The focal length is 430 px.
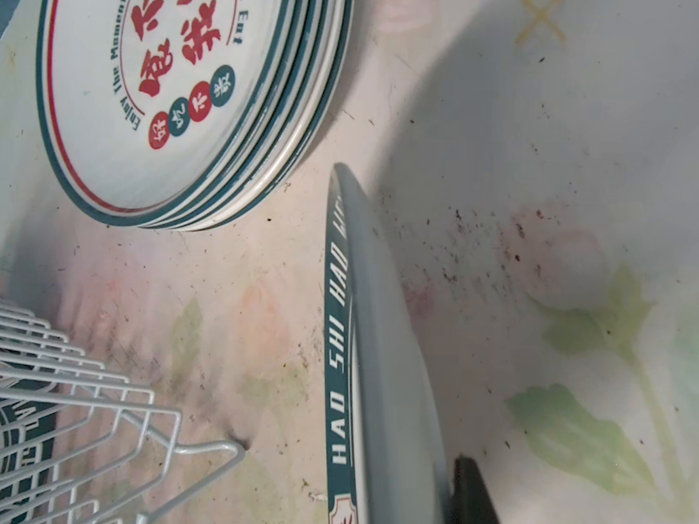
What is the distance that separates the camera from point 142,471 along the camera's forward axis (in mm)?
314

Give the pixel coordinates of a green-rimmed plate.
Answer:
(376, 364)

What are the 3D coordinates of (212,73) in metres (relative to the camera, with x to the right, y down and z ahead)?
(-0.063, -0.085, 0.217)

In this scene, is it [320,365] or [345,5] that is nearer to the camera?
[345,5]

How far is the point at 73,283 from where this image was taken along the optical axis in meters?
0.373

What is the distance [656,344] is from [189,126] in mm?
223

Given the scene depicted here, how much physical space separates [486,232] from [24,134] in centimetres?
43.8

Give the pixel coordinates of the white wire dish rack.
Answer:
(4, 431)

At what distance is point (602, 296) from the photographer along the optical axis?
0.467 ft

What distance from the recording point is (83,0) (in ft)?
0.904

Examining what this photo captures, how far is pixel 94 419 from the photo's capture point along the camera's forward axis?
350mm

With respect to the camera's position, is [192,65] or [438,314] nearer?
[438,314]

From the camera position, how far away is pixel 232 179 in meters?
0.196

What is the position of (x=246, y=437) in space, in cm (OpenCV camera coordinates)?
(-5.3, 8.9, 25.5)

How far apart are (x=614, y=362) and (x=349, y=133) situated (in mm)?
150

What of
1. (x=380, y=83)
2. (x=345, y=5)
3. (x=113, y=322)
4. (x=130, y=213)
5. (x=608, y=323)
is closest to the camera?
(x=608, y=323)

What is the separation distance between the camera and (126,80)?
0.263 m

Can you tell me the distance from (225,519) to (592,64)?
0.282 meters

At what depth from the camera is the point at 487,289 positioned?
0.553ft
